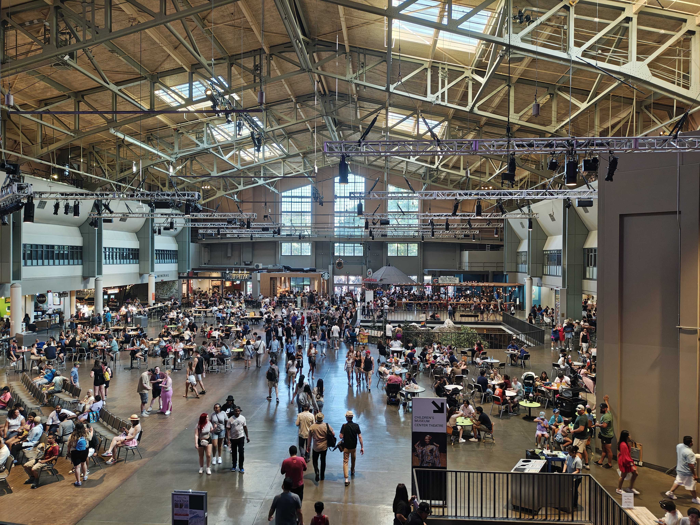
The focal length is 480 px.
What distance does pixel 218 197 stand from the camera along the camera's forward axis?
130 feet

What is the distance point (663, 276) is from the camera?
28.7ft

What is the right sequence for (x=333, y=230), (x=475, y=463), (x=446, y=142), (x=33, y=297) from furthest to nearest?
(x=333, y=230)
(x=33, y=297)
(x=446, y=142)
(x=475, y=463)

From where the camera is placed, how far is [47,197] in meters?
20.5

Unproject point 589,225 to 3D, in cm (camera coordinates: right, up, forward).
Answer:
(1193, 186, 2411)

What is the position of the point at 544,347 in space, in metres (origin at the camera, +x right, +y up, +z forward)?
(8.40, -3.67, 20.84)

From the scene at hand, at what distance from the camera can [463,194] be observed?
2241 centimetres

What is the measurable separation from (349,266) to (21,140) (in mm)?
29010

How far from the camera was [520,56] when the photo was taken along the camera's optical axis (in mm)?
13000

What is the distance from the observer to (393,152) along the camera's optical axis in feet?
39.1

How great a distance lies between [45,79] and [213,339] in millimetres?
10501

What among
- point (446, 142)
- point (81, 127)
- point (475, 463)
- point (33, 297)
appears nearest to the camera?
point (475, 463)

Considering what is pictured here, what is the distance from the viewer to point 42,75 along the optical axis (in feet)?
48.7

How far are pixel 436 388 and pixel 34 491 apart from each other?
7977 millimetres

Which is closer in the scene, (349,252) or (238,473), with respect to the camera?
(238,473)

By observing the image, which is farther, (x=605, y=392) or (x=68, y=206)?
(x=68, y=206)

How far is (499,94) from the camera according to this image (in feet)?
56.0

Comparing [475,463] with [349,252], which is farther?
[349,252]

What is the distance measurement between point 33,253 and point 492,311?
23.5 m

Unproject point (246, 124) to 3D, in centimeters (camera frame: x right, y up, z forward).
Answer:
(-513, 684, 2388)

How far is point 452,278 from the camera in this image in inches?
1196

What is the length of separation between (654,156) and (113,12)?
13.3m

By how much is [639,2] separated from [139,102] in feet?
51.7
